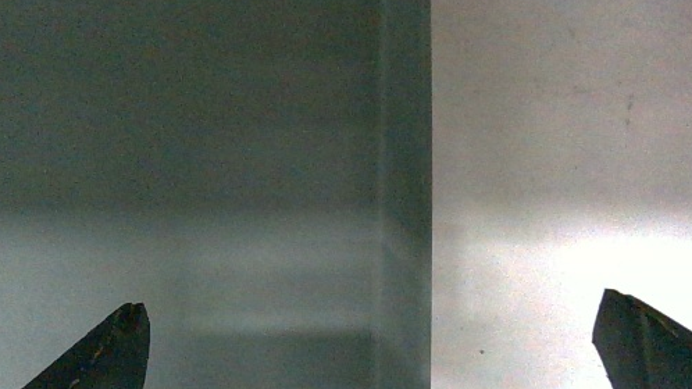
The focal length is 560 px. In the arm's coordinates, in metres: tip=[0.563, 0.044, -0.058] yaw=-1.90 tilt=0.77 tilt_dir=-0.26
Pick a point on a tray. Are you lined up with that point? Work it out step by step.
Tray: pixel (142, 59)
Going straight down, the gripper lands at: (365, 319)
Error right in the image ≈ -0.052 m
Error up in the image ≈ 0.058 m
Image right, in the arm's axes = (cos(yaw), sin(yaw)) = (cos(-1.90), sin(-1.90)) = (-0.323, -0.946)
Image up, in the arm's axes = (-sin(yaw), cos(yaw)) = (0.946, -0.323)
Move = error right · image right + error up · image up = -0.052 · (-0.323, -0.946) + 0.058 · (0.946, -0.323) = (0.072, 0.030) m
New position = tip + move = (0.563, 0.044) + (0.072, 0.030) = (0.635, 0.074) m
Distance to move = √(0.072² + 0.030²) = 0.078 m
Lined up (within 0.02 m)? 0.078 ≥ 0.02, so no
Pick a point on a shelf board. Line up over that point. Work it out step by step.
Shelf board: pixel (587, 127)
Going straight down, the gripper lands at: (365, 319)
Error right in the image ≈ 0.052 m
Error up in the image ≈ 0.044 m
Image right, in the arm's axes = (cos(yaw), sin(yaw)) = (cos(-1.90), sin(-1.90)) = (-0.323, -0.946)
Image up, in the arm's axes = (-sin(yaw), cos(yaw)) = (0.946, -0.323)
Move = error right · image right + error up · image up = 0.052 · (-0.323, -0.946) + 0.044 · (0.946, -0.323) = (0.025, -0.063) m
New position = tip + move = (0.563, 0.044) + (0.025, -0.063) = (0.588, -0.019) m
Distance to move = √(0.025² + (-0.063)²) = 0.068 m
Lined up to begin with (within 0.02 m)? 0.068 ≥ 0.02, so no
